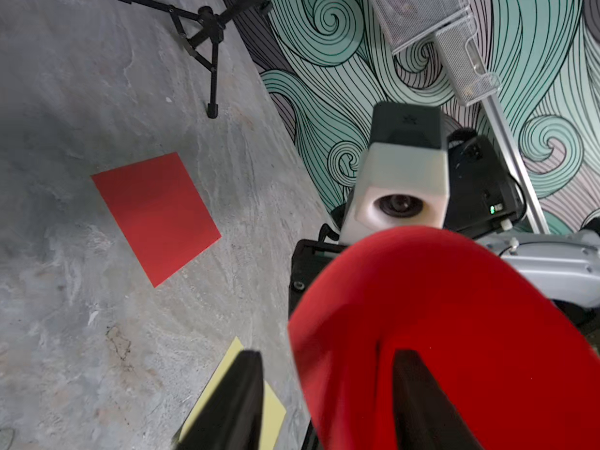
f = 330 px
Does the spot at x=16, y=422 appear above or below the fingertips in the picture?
Below.
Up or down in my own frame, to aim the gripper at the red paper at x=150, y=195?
Down.
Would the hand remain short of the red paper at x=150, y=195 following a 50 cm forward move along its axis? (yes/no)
No.
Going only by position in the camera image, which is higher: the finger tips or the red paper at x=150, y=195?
The red paper at x=150, y=195.
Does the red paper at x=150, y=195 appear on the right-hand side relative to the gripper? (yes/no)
No.
